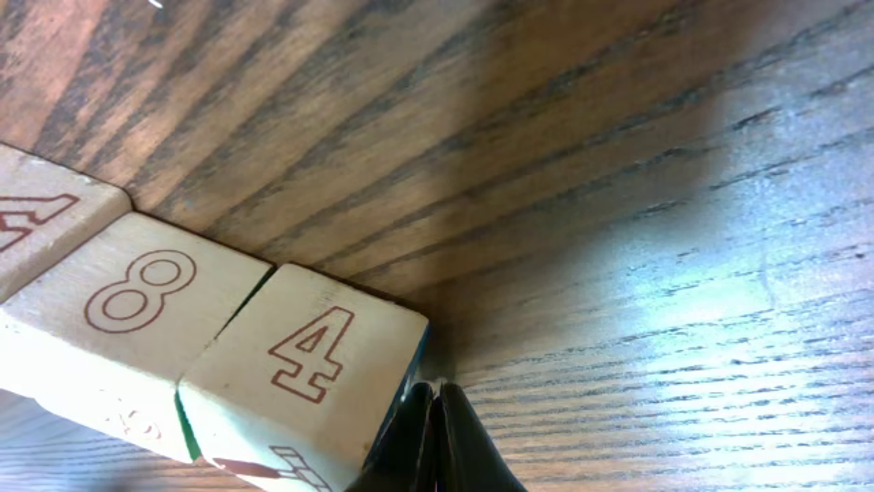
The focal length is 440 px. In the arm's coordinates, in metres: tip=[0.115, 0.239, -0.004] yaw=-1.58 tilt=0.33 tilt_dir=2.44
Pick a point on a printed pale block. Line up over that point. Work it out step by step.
Printed pale block: pixel (59, 205)
Going straight down, the gripper lands at: (439, 379)
Offset right in the picture: about -0.070 m
Offset up in the picture: about 0.041 m
Picture right, in the arm's axes = (cos(yaw), sin(yaw)) = (cos(-1.58), sin(-1.58)) = (-0.009, -1.000)
Picture up, in the arm's axes = (-sin(yaw), cos(yaw)) = (1.000, -0.009)
Move = offset right * picture right + offset up * picture up = -0.070 * (-0.009, -1.000) + 0.041 * (1.000, -0.009) = (0.042, 0.070) m
Goal = tip + move = (0.115, 0.239) + (0.042, 0.070) = (0.157, 0.309) m
Distance to move = sqrt(0.042^2 + 0.070^2) = 0.082 m
Lined up before the move (within 0.02 m)? 0.082 >= 0.02, so no
